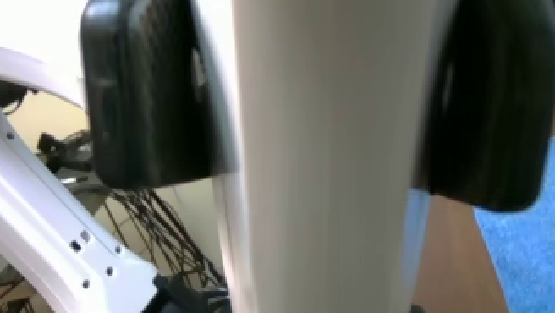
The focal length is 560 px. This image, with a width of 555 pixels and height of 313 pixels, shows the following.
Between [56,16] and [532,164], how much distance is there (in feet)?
0.892

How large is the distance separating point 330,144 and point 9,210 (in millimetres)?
370

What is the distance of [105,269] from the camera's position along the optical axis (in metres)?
0.393

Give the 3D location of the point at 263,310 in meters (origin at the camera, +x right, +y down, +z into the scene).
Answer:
(-0.002, 0.018, 0.067)

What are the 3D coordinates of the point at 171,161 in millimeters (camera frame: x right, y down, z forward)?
(-11, 1, 61)

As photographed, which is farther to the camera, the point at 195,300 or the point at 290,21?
the point at 195,300

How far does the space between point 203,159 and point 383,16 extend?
0.096 feet

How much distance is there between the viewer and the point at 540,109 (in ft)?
0.167

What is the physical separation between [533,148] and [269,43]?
27 millimetres

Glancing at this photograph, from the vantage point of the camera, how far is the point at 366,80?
5.0 cm

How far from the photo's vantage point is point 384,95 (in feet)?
0.166

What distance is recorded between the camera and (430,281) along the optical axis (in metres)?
0.566

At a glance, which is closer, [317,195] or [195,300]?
[317,195]

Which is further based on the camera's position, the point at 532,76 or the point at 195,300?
the point at 195,300

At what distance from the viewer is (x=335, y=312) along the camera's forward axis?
6.5cm

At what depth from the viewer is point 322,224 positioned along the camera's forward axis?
0.191 ft

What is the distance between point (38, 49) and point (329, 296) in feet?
0.857

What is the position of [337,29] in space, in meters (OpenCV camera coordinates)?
(0.005, -0.011, 0.047)

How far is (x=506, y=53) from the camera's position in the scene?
0.164ft

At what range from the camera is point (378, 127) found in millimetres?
52
